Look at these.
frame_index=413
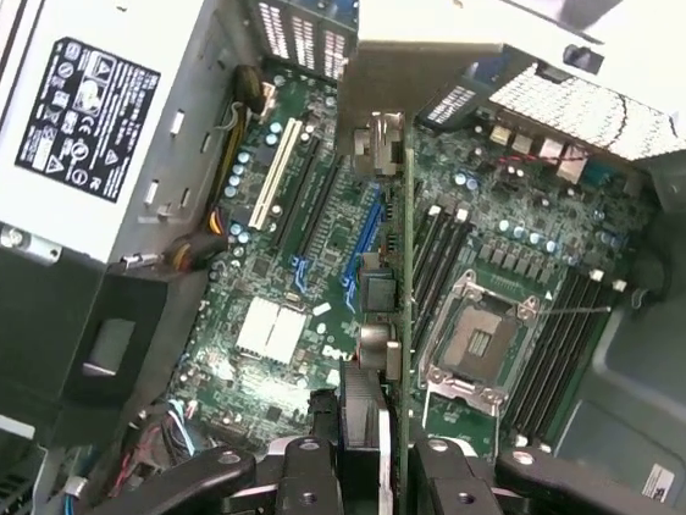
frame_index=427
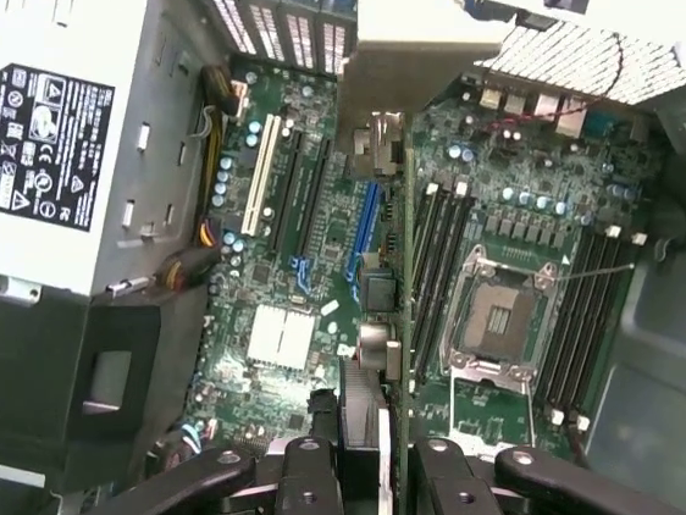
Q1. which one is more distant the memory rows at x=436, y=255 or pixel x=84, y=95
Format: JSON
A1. {"answer": "memory rows at x=436, y=255"}

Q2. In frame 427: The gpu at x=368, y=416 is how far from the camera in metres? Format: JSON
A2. {"answer_m": 0.123}

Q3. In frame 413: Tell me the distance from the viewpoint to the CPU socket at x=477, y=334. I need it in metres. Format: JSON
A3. {"answer_m": 0.383}

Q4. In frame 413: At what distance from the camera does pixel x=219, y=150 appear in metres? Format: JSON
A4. {"answer_m": 0.346}

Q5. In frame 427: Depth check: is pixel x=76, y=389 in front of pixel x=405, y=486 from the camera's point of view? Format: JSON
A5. {"answer": false}

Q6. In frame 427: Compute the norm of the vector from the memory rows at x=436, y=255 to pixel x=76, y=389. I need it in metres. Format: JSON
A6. {"answer_m": 0.245}

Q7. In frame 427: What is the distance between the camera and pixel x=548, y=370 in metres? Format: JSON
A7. {"answer_m": 0.366}

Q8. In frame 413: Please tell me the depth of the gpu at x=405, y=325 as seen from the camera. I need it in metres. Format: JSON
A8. {"answer_m": 0.118}

